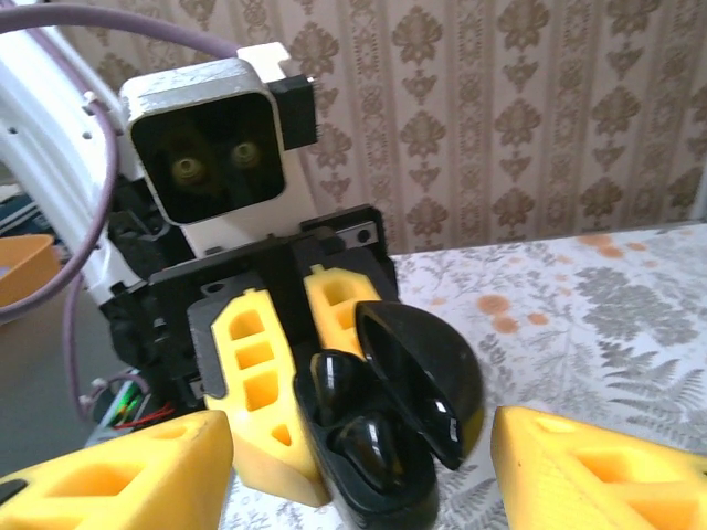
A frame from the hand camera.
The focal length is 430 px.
Operator: Which is more compact in actual size, the lid or the earbud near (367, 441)?
Robot: earbud
Operator: Judging by the image, which way, down or up, should the lid go to reach the earbud?
Robot: down
